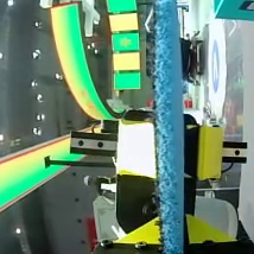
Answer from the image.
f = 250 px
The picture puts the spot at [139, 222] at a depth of 0.2 metres.
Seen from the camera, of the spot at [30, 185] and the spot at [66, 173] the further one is the spot at [66, 173].
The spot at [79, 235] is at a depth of 7.0 metres.
